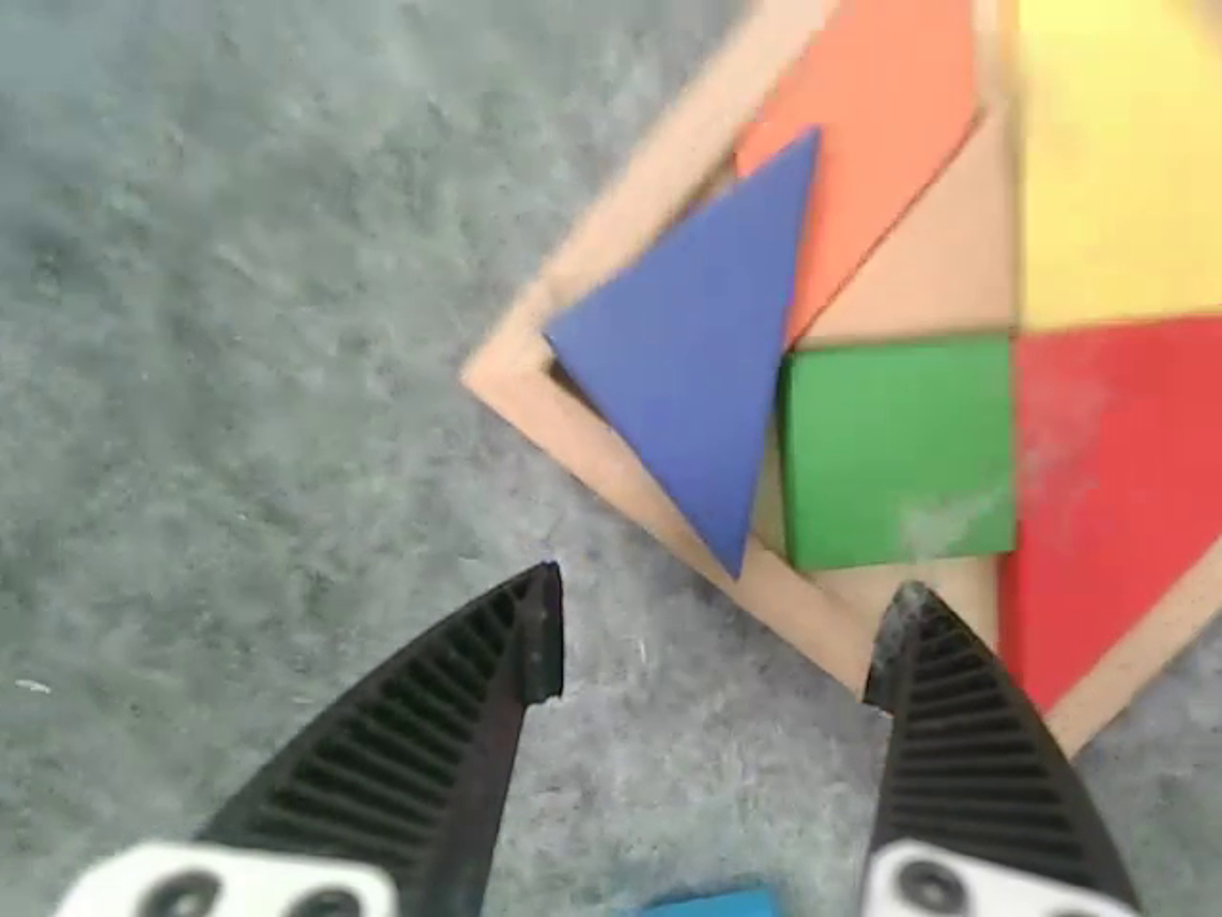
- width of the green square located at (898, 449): 3.6 centimeters.
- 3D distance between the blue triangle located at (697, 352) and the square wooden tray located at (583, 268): 2.2 centimeters.
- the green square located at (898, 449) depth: 13.5 centimeters.
